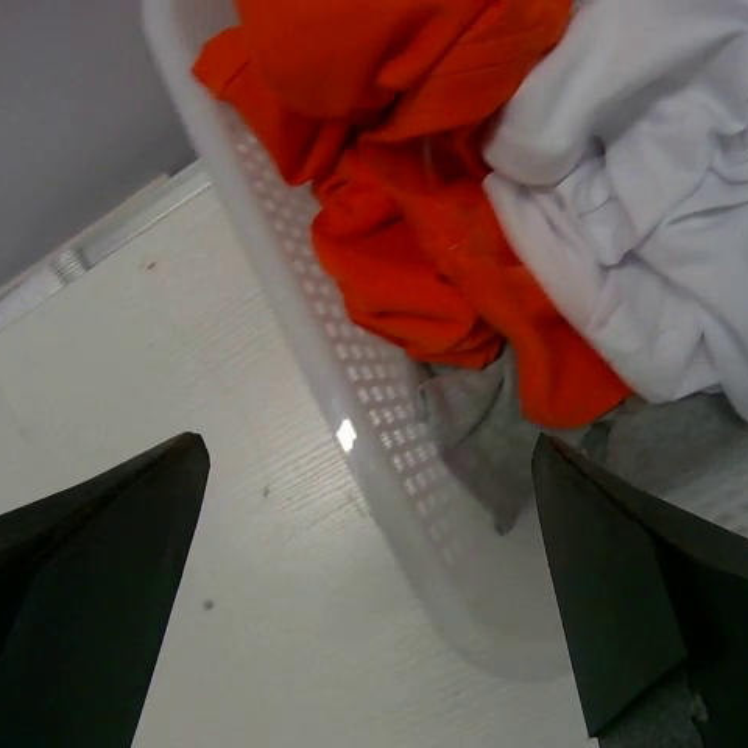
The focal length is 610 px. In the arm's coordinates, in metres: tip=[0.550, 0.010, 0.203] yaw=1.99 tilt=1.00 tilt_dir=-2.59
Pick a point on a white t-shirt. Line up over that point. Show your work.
White t-shirt: pixel (691, 203)
Going straight down, the gripper lands at: (436, 449)
Error right in the picture ≈ 0.098 m
Error up in the picture ≈ 0.089 m
Picture right, in the arm's axes = (cos(yaw), sin(yaw)) = (cos(1.99), sin(1.99)) = (-0.407, 0.913)
Picture up, in the arm's axes = (-sin(yaw), cos(yaw)) = (-0.913, -0.407)
Move = error right * picture right + error up * picture up = 0.098 * (-0.407, 0.913) + 0.089 * (-0.913, -0.407) = (-0.121, 0.053) m
Goal = tip + move = (0.550, 0.010) + (-0.121, 0.053) = (0.429, 0.063) m
Distance to move = sqrt((-0.121)^2 + 0.053^2) = 0.132 m
Lined up before the move (within 0.02 m)? 0.132 >= 0.02, so no
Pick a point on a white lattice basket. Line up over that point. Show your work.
White lattice basket: pixel (395, 421)
Going straight down, the gripper lands at: (436, 449)
Error right in the picture ≈ -0.016 m
Error up in the picture ≈ 0.011 m
Picture right, in the arm's axes = (cos(yaw), sin(yaw)) = (cos(1.99), sin(1.99)) = (-0.407, 0.913)
Picture up, in the arm's axes = (-sin(yaw), cos(yaw)) = (-0.913, -0.407)
Move = error right * picture right + error up * picture up = -0.016 * (-0.407, 0.913) + 0.011 * (-0.913, -0.407) = (-0.004, -0.019) m
Goal = tip + move = (0.550, 0.010) + (-0.004, -0.019) = (0.546, -0.009) m
Distance to move = sqrt((-0.004)^2 + (-0.019)^2) = 0.019 m
Lined up before the move (within 0.02 m)? 0.019 < 0.02, so yes
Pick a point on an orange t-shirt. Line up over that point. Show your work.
Orange t-shirt: pixel (395, 187)
Going straight down, the gripper lands at: (436, 449)
Error right in the picture ≈ -0.012 m
Error up in the picture ≈ 0.105 m
Picture right, in the arm's axes = (cos(yaw), sin(yaw)) = (cos(1.99), sin(1.99)) = (-0.407, 0.913)
Picture up, in the arm's axes = (-sin(yaw), cos(yaw)) = (-0.913, -0.407)
Move = error right * picture right + error up * picture up = -0.012 * (-0.407, 0.913) + 0.105 * (-0.913, -0.407) = (-0.091, -0.054) m
Goal = tip + move = (0.550, 0.010) + (-0.091, -0.054) = (0.459, -0.044) m
Distance to move = sqrt((-0.091)^2 + (-0.054)^2) = 0.106 m
Lined up before the move (within 0.02 m)? 0.106 >= 0.02, so no
